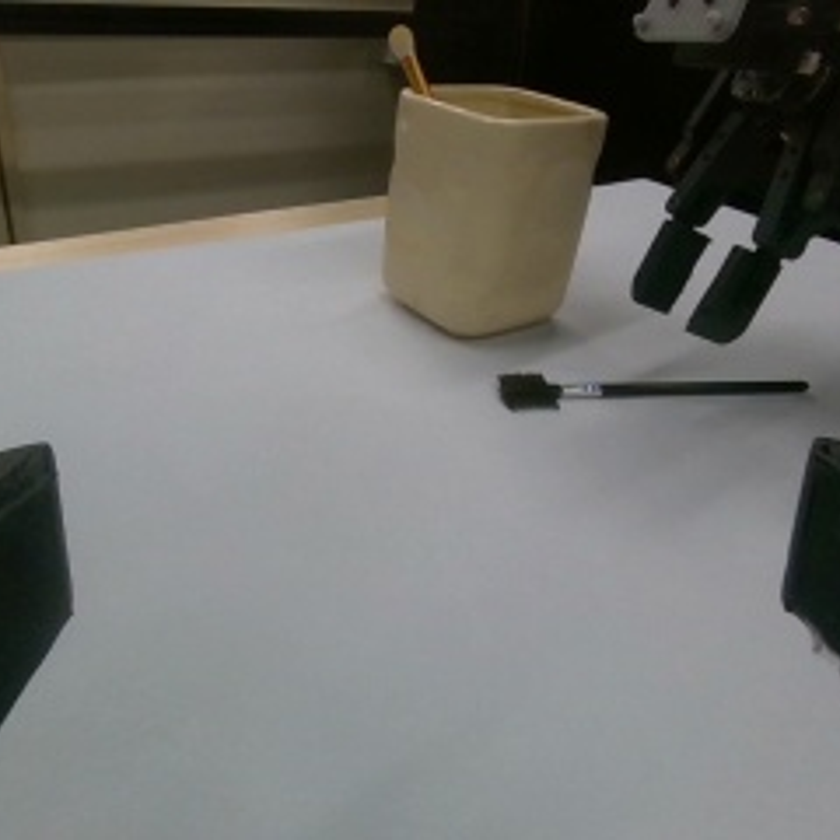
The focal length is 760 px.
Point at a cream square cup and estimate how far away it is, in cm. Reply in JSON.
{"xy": [495, 145], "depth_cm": 33.7}
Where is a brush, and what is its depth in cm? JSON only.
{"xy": [526, 393], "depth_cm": 34.5}
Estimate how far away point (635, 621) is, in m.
0.237
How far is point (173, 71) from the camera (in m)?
1.516
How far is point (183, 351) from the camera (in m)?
0.362
